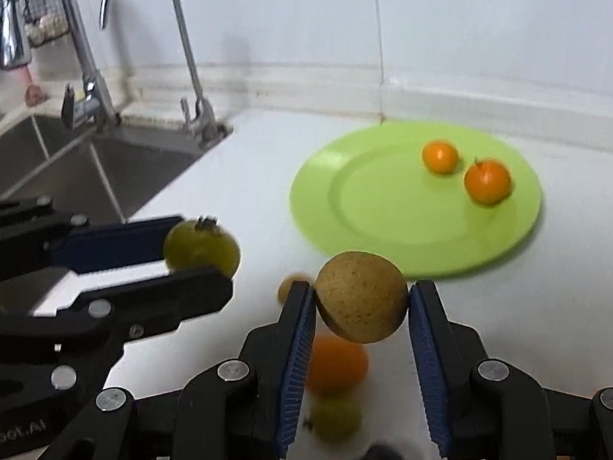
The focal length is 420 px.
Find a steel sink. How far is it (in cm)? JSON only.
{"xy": [86, 169], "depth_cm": 52.5}
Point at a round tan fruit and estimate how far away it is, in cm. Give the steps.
Pixel: (361, 296)
Opposite edges: (320, 269), (400, 323)
Apparent size = √((400 − 320)² + (323 − 269)²) = 97 px
Actual size ≈ 2.8 cm
Depth = focal length × actual size / apparent size = 420 × 2.8 / 97 = 12.1 cm
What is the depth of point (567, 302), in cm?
25.8
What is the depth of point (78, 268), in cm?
12.9
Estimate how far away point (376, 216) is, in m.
0.35
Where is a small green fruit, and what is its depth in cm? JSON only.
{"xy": [333, 418], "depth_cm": 19.0}
